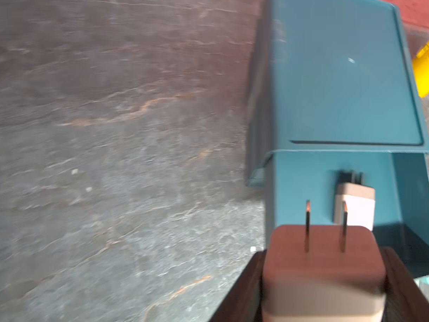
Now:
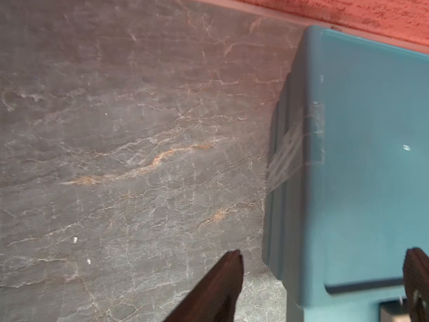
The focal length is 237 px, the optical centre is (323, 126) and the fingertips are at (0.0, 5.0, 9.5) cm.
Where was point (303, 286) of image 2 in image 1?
[275, 138]
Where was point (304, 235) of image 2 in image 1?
[272, 106]
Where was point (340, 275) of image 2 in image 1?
[301, 136]
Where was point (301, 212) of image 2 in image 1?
[269, 93]
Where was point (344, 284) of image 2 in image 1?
[305, 140]
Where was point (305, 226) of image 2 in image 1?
[272, 100]
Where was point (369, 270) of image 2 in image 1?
[323, 135]
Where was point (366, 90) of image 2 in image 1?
[319, 18]
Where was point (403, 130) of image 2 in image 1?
[349, 49]
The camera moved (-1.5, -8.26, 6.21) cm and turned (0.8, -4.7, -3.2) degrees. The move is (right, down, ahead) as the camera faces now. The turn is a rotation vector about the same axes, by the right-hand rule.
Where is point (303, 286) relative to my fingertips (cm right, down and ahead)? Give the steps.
Match in image 1: (275, 138)
Lens distortion: small
Corrected for the turn = (275, 138) rotated by (-0.8, 4.7, 3.2) degrees = (294, 139)
Parallax in y = 139 - 286 = -147 px
Pixels from centre = 139 - 126 = 13 px
Depth = (focal length * move down - pixels from centre * move ahead) / parallax = (237 * (-8.26) - 13 * 6.21) / (-147) = (-1957.62 - 80.73) / (-147) = -2038.35 / (-147) = 13.9 cm
Right of the camera: about -1.1 cm
Down from the camera: about 8.8 cm
From the fingertips = (right, down, depth) - fingertips = (-1.1, 8.8, 13.9) - (0.0, 5.0, 9.5) = (-1.1, 3.8, 4.4) cm
Is that point where the fingertips would close? no
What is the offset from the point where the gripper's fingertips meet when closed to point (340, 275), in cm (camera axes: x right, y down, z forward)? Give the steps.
Match in image 1: (301, 136)
Lens distortion: small
Corrected for the turn = (301, 136) rotated by (-0.8, 4.7, 3.2) degrees = (320, 139)
Parallax in y = 139 - 275 = -136 px
Pixels from centre = 139 - 126 = 13 px
Depth = (focal length * move down - pixels from centre * move ahead) / parallax = (237 * (-8.26) - 13 * 6.21) / (-136) = (-1957.62 - 80.73) / (-136) = -2038.35 / (-136) = 15.0 cm
Right of the camera: about 1.1 cm
Down from the camera: about 8.8 cm
From the fingertips = (right, down, depth) - fingertips = (1.1, 8.8, 15.0) - (0.0, 5.0, 9.5) = (1.1, 3.8, 5.5) cm
Is that point where the fingertips would close? no
